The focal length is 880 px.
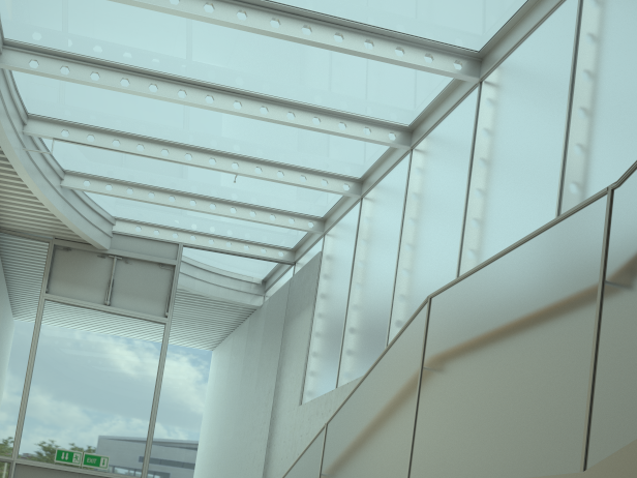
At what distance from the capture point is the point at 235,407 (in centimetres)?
1426

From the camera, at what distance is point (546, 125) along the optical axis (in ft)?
24.4

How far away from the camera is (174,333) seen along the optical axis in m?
14.3

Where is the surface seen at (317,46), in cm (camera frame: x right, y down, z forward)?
(-1, -169, 868)

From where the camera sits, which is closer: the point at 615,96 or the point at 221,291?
the point at 615,96

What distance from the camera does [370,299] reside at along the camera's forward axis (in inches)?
424

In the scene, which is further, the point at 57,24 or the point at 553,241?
the point at 57,24

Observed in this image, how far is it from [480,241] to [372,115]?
9.27ft

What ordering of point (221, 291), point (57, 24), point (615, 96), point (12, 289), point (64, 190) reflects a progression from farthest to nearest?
point (221, 291), point (12, 289), point (64, 190), point (57, 24), point (615, 96)

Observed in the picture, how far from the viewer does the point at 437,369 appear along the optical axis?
4231 mm

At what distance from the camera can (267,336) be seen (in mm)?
14784

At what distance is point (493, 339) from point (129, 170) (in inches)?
376

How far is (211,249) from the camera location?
49.0 feet

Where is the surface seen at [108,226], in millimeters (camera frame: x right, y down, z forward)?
(-3352, -172, 14427)

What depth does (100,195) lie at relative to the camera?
537 inches

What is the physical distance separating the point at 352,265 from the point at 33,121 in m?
4.29

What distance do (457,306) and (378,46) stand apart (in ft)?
16.6

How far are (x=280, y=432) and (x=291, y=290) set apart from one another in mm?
2613

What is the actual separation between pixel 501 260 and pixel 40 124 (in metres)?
8.53

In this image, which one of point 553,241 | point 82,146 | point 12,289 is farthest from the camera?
point 12,289

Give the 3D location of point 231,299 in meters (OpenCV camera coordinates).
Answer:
(-1.45, 1.01, 14.80)

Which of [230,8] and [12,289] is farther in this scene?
[12,289]

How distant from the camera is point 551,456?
3.05 m
